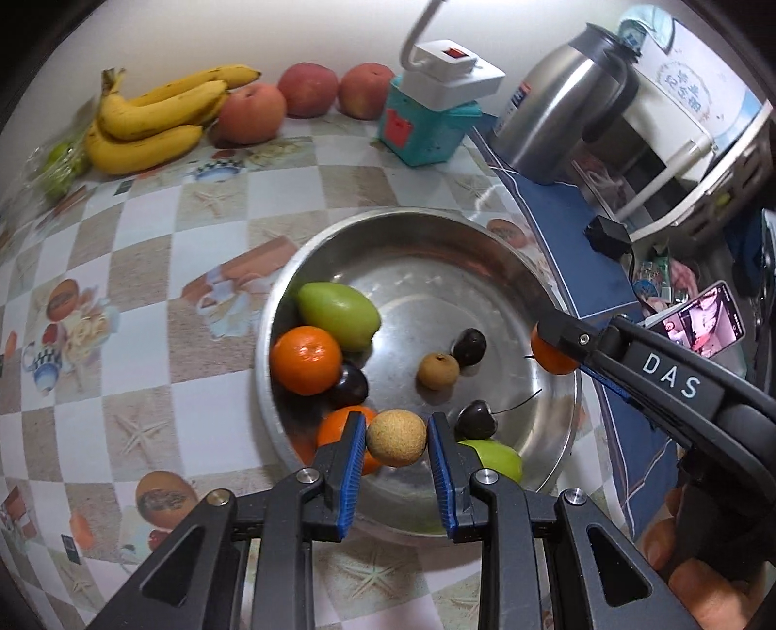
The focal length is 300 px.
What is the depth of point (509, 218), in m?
0.296
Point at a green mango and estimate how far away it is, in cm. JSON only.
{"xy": [332, 307], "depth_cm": 17.1}
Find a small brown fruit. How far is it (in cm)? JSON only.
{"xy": [437, 372], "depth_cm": 18.9}
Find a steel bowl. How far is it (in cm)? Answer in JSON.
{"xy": [437, 276], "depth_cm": 23.9}
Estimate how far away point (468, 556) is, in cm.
17.2
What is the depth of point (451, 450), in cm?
9.4
